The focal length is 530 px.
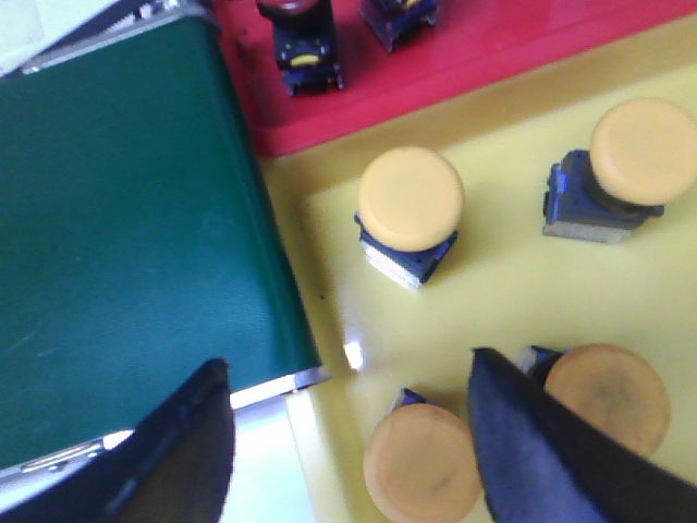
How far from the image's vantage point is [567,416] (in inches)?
3.33

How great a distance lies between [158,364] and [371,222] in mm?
91

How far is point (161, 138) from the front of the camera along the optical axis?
0.21 metres

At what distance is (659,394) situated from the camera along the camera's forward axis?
0.17m

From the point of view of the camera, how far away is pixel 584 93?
0.871 feet

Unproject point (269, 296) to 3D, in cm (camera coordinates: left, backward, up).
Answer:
(2.7, -19.5, -1.7)

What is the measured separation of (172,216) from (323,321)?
91mm

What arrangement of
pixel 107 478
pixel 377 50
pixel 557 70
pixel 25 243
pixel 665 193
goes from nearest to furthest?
1. pixel 107 478
2. pixel 665 193
3. pixel 25 243
4. pixel 557 70
5. pixel 377 50

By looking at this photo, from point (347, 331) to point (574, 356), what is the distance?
10.9 cm

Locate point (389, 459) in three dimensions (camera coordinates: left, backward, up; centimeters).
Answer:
(-1.4, -17.2, -6.7)

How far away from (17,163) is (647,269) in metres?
0.28

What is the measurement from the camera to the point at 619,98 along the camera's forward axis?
0.27 m

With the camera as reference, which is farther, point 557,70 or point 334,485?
point 557,70

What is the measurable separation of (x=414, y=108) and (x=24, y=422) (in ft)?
0.65

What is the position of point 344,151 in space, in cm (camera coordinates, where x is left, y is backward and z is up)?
(0.0, -25.4, 4.6)

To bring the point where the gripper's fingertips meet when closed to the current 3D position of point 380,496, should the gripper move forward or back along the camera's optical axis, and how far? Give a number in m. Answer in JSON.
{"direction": "forward", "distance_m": 0.054}

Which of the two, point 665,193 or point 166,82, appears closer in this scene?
point 665,193

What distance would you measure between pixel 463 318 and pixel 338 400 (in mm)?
70

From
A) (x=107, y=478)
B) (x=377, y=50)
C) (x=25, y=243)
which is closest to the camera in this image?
(x=107, y=478)

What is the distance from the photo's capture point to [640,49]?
252 mm

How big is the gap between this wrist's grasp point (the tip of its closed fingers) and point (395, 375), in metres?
0.14

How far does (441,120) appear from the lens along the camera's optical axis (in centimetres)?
25.5

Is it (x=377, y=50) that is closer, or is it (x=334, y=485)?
(x=334, y=485)

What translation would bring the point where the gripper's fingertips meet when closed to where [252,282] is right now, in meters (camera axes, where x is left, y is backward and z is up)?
(0.037, -0.080, 0.020)

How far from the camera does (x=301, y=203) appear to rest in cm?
26.9

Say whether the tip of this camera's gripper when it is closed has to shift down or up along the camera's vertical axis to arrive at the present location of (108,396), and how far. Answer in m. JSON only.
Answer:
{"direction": "down", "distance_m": 0.020}

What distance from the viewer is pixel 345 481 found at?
0.22m
